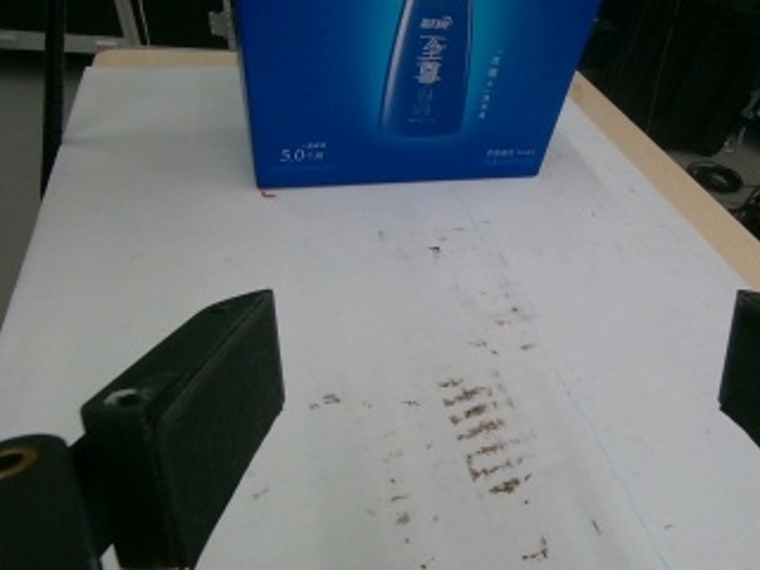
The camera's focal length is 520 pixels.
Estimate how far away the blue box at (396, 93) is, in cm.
39.5
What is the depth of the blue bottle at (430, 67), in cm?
38.3
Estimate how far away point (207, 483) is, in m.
0.069
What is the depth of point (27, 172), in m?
1.333
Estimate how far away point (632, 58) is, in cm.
168.3
